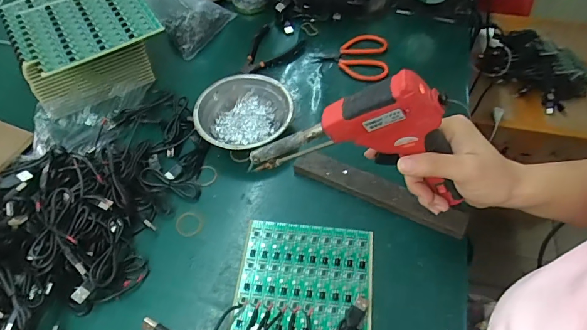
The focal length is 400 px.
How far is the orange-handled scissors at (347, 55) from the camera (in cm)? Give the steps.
Edge pixels: (314, 61), (385, 62)
Physical size parallel to the image plane ≈ 10.9 cm
Size in pixels = sqrt((385 - 314)^2 + (62 - 61)^2) = 71 px
Distance from the camera = focal length * physical size / size in pixels = 400 * 10.9 / 71 = 61.4 cm
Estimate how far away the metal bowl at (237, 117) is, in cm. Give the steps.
Edge pixels: (192, 112), (293, 112)
Physical size parallel to the image plane ≈ 13.5 cm
Size in pixels = 293 - 192 = 101 px
Distance from the camera = focal length * physical size / size in pixels = 400 * 13.5 / 101 = 53.5 cm
